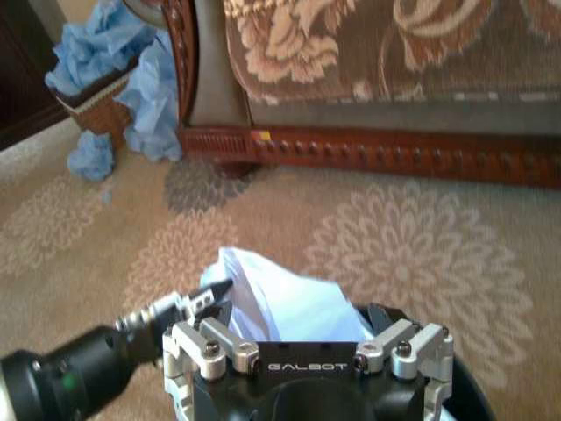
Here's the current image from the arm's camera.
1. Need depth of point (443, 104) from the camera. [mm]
about 553 millimeters
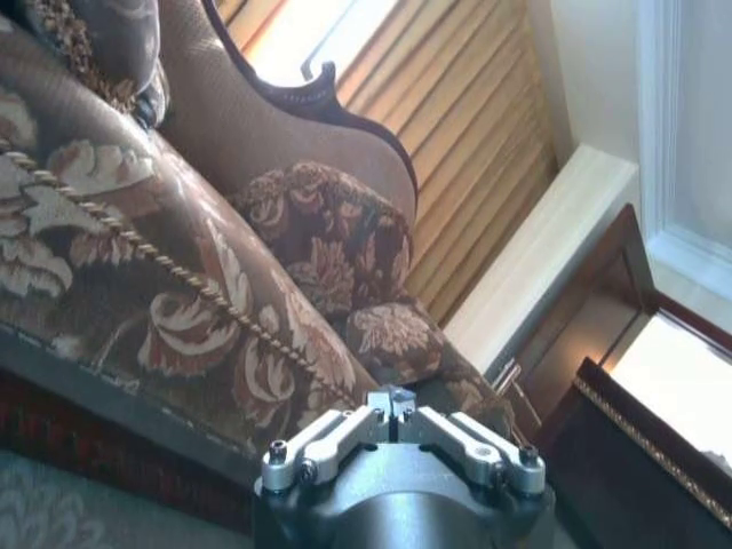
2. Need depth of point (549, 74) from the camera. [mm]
about 2904 millimeters
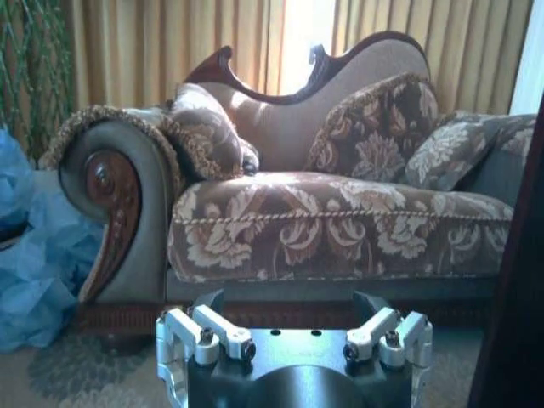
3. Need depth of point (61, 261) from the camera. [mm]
about 1029 millimeters
